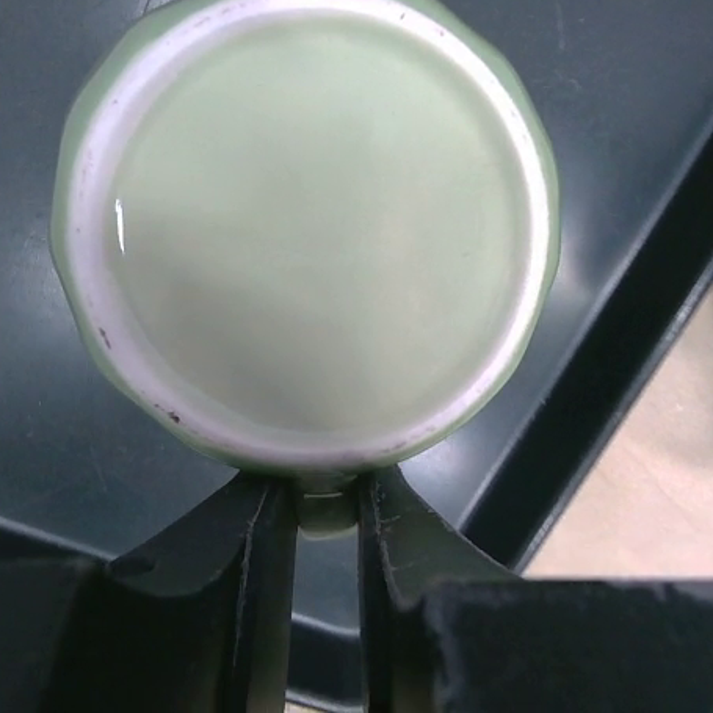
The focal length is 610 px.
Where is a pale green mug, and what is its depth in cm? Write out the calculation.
Location: (304, 210)
Opposite edges: (110, 54), (504, 385)
Apparent span = √((504 − 110)² + (385 − 54)²) = 515 px
Real span ≈ 7.8 cm
Distance = focal length × real span ÷ apparent span = 610 × 7.8 ÷ 515 = 9.2 cm
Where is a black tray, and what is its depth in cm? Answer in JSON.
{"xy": [666, 166], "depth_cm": 20.6}
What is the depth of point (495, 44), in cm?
18.6
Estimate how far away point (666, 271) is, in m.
0.204
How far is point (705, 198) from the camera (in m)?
0.201
